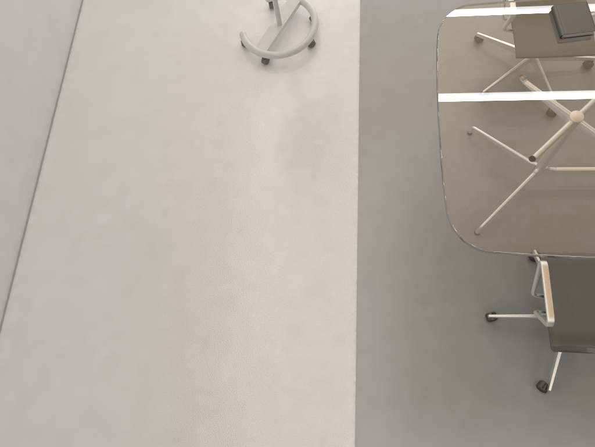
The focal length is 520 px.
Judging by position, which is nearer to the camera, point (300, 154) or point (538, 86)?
point (538, 86)

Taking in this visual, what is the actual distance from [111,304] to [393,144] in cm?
195

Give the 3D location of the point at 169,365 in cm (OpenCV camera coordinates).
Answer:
(-71, 79, 287)

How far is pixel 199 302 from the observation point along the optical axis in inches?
117

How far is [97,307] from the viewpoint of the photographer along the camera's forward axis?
120 inches

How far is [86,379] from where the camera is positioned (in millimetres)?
2893

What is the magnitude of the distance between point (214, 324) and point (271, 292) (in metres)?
0.37

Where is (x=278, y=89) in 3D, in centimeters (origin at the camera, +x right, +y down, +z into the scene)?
(-13, -89, 343)

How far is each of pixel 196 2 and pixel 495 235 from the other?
2805mm

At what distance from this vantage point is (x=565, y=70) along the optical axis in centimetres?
242

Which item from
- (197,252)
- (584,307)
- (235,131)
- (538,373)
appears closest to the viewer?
(584,307)

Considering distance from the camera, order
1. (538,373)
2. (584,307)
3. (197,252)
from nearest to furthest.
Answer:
(584,307)
(538,373)
(197,252)

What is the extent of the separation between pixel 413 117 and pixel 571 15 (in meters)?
1.02

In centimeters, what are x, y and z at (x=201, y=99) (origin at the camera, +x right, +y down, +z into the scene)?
(-64, -83, 347)

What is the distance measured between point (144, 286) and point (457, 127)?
195 cm

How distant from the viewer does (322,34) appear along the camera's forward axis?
11.7ft

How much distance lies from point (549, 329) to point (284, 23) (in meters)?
2.49

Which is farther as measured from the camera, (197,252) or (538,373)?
(197,252)

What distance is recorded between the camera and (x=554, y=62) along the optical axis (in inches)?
96.3

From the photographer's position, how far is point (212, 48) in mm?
3618

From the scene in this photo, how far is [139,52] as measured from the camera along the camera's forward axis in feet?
12.1

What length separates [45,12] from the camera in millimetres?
3469
